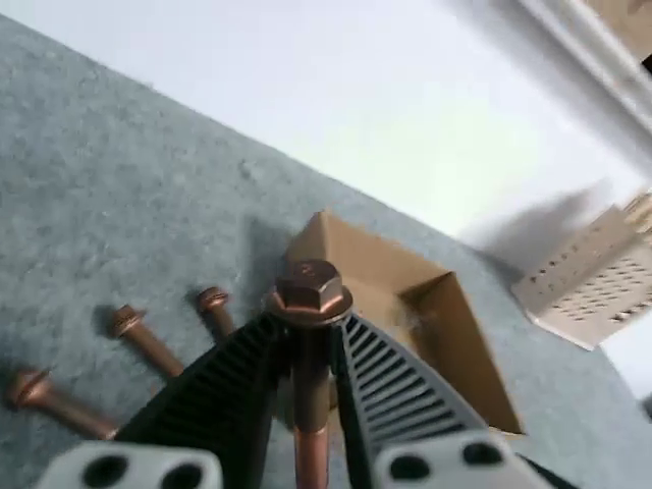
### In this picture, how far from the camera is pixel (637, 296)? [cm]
60.4

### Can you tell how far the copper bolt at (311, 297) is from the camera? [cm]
11.2

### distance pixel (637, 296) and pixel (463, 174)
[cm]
28.3

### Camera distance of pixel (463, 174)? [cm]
58.4

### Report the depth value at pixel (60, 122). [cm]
34.0

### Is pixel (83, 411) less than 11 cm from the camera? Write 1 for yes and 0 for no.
0

